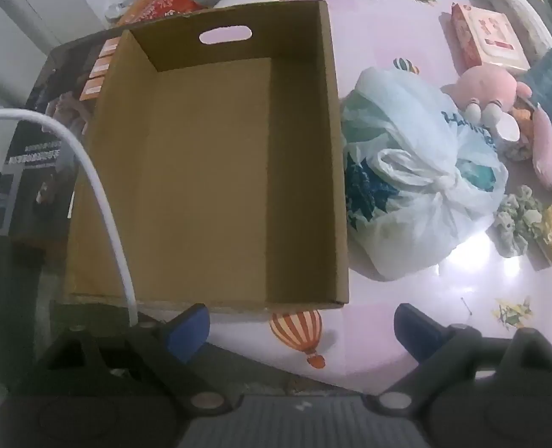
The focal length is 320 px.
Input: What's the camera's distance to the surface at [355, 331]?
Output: 34.4 cm
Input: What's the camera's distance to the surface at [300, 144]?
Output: 40.2 cm
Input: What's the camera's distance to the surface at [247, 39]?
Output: 41.2 cm
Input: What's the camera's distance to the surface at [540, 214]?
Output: 30.6 cm
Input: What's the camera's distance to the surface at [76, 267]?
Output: 29.1 cm
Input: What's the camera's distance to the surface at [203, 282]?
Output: 37.3 cm
